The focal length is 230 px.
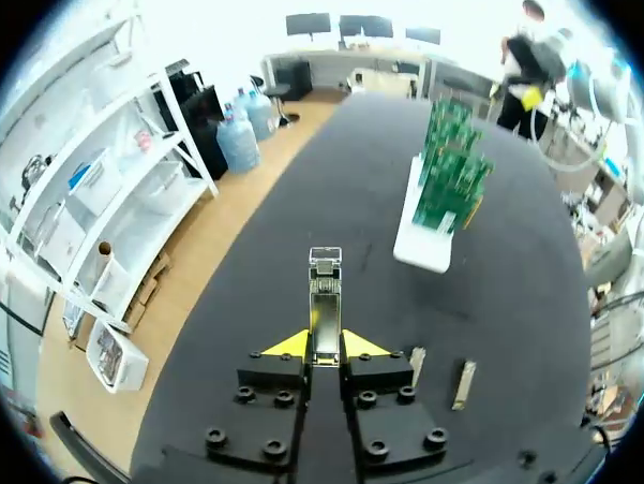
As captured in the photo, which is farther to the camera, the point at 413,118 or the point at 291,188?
the point at 413,118

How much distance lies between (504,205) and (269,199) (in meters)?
0.440

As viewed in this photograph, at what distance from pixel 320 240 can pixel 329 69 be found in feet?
10.142

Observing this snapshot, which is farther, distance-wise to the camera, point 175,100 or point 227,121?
point 227,121

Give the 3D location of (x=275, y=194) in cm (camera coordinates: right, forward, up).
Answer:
(-7.7, 36.8, 7.9)

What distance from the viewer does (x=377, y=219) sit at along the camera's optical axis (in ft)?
1.063

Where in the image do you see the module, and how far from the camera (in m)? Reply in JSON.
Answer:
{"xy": [326, 289], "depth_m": 0.110}

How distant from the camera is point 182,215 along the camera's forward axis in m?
1.226

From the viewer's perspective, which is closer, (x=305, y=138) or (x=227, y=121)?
(x=227, y=121)

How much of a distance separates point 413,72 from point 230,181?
1952mm

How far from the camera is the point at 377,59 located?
6.638ft

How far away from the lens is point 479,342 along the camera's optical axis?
0.207 metres

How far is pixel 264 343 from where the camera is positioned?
0.763 feet

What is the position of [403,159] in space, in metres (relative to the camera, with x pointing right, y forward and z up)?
(0.161, 0.407, 0.165)

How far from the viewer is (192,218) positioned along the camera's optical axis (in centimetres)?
139.6

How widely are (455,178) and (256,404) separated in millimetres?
238

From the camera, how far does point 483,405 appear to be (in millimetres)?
159

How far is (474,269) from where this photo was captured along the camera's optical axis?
0.866 feet
